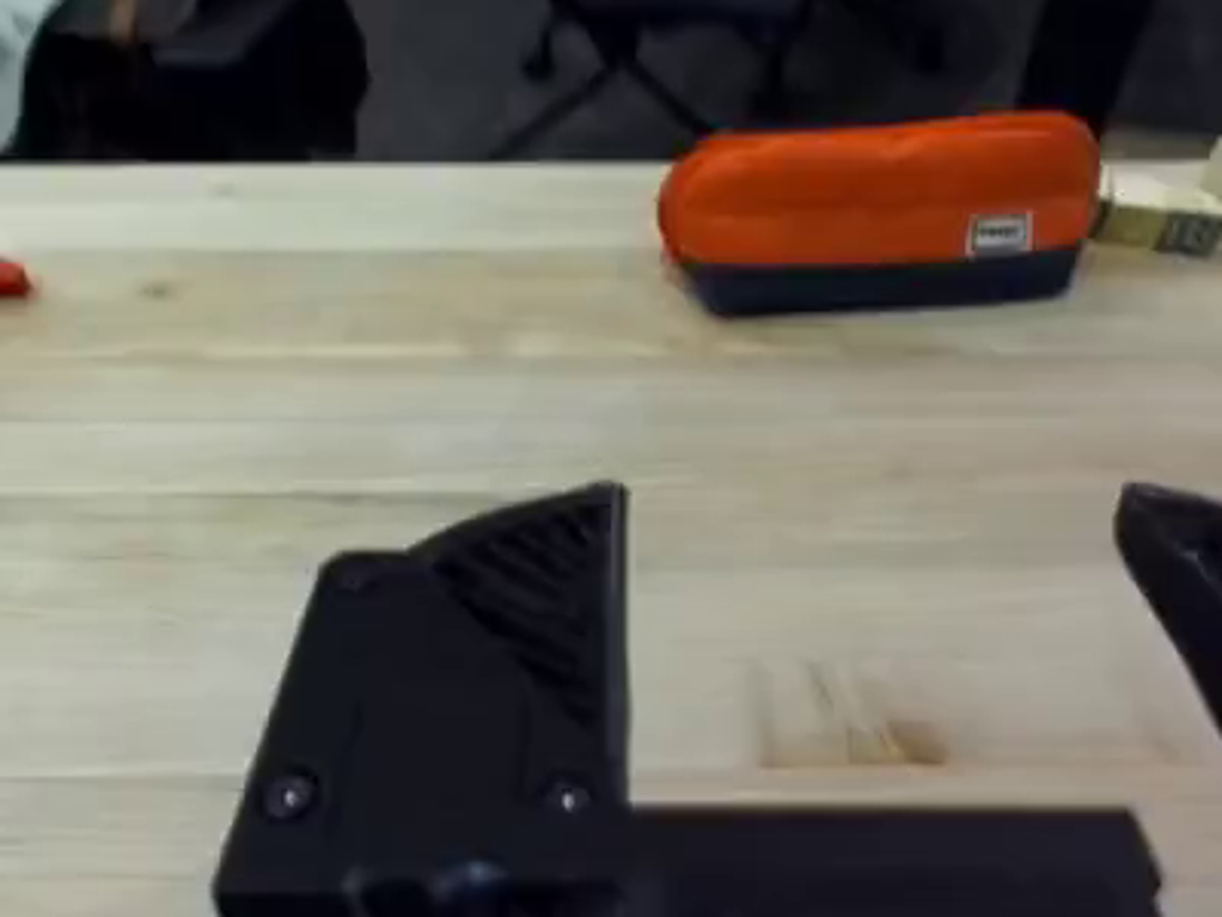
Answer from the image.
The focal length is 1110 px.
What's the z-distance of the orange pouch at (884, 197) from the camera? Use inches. The orange pouch at (884, 197) lies at roughly 22.4in from the camera.
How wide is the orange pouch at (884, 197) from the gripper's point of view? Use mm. The width across the orange pouch at (884, 197) works out to 98mm.
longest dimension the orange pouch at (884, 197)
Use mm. Based on the photo, the length of the orange pouch at (884, 197) is estimated at 234mm.
